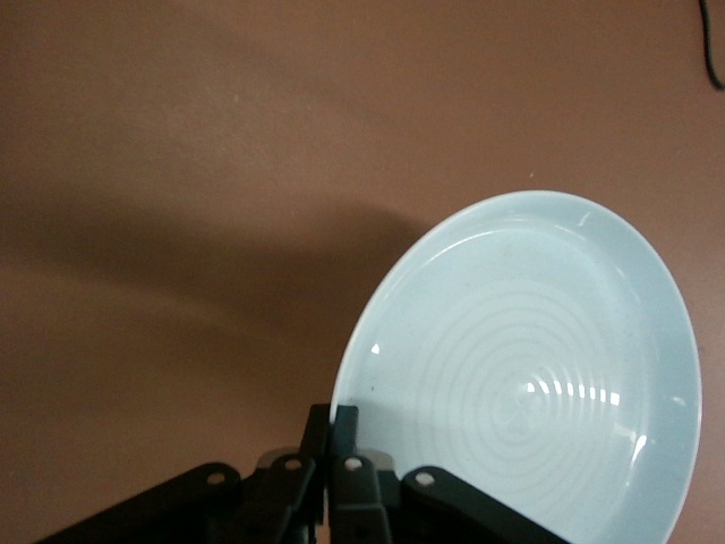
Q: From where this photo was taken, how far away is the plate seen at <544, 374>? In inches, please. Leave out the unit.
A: 7.2
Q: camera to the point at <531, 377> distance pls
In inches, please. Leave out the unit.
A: 7.2
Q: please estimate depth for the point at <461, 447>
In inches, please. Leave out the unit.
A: 6.8
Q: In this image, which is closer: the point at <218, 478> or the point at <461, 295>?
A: point at <218, 478>
